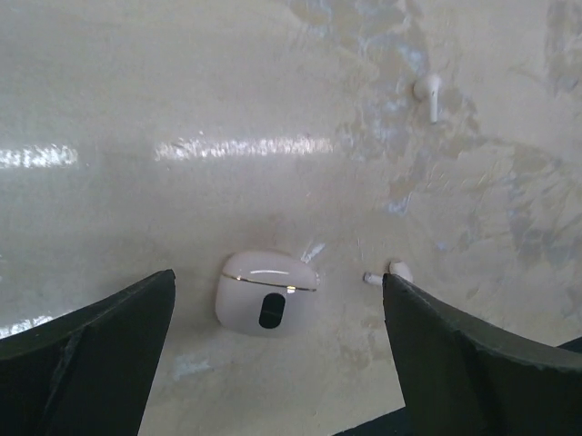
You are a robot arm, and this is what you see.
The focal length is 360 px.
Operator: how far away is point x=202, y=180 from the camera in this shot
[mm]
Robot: 190 mm
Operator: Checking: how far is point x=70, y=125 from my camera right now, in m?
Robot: 0.166 m
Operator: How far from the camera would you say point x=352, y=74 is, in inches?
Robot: 8.7 in
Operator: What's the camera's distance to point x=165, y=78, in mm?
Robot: 181 mm
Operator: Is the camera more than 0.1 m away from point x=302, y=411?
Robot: yes
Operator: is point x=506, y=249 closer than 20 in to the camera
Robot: yes
